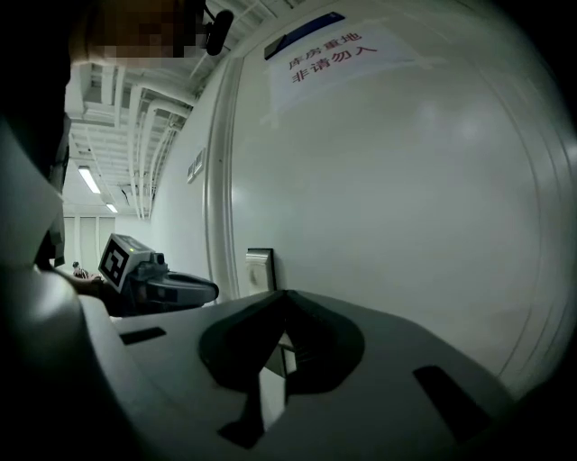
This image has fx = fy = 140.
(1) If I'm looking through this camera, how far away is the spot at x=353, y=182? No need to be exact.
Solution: 0.16 meters
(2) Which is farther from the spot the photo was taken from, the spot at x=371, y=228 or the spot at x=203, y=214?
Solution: The spot at x=203, y=214
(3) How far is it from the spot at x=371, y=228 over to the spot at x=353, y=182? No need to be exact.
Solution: 0.06 meters
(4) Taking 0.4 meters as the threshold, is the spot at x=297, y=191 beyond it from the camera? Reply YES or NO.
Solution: NO
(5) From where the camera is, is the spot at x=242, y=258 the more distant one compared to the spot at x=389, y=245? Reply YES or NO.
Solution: YES
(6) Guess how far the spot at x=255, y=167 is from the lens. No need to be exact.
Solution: 0.28 meters
